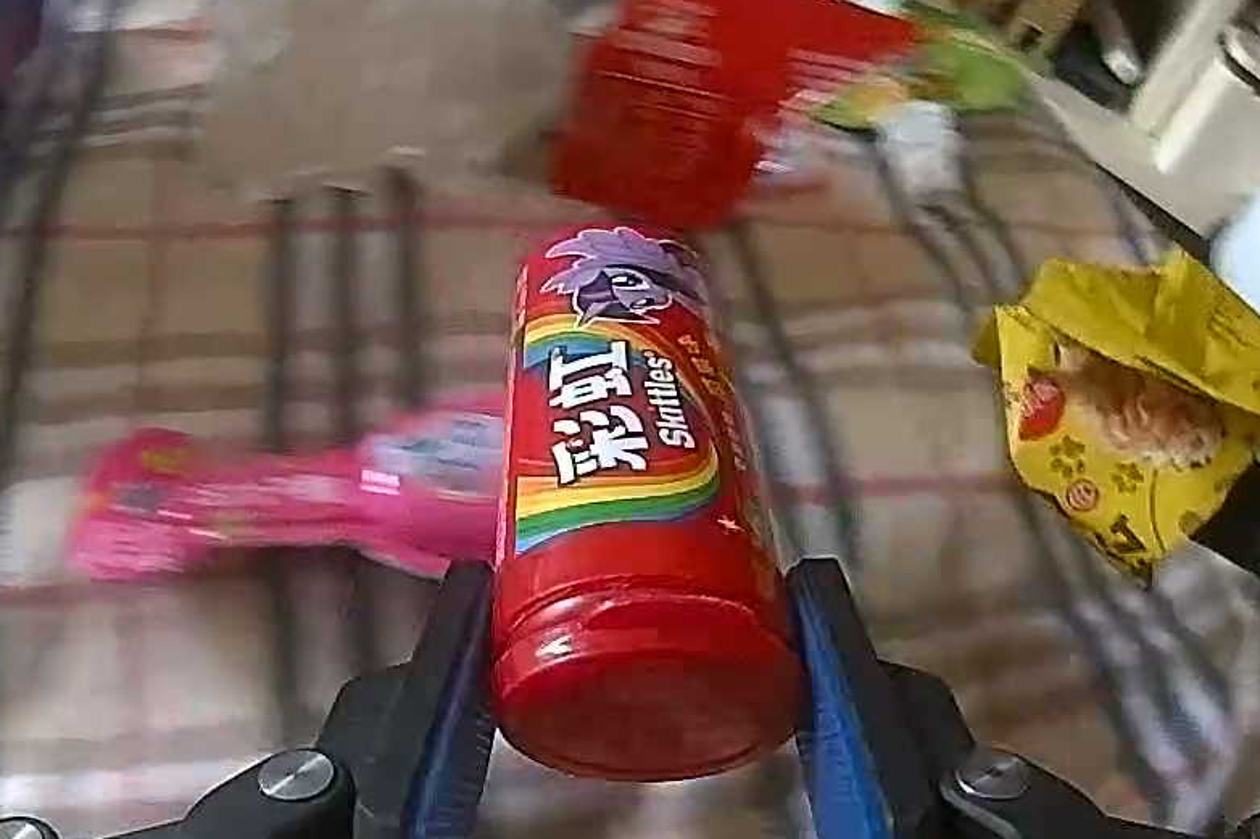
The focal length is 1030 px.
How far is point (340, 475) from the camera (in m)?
0.16
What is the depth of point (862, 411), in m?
0.22
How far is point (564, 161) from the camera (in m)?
0.22
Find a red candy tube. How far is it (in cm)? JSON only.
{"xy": [635, 632], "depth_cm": 9.7}
